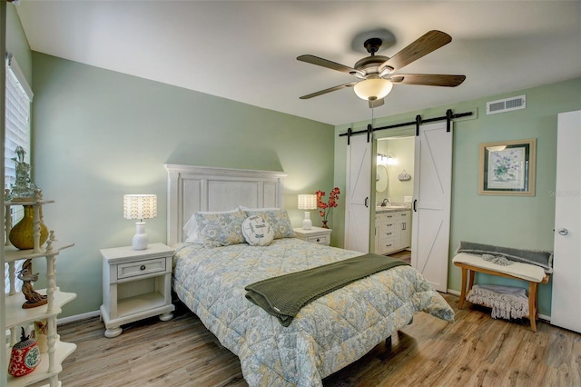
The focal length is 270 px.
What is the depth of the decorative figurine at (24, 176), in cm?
142.5
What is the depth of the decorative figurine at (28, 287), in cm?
142.4
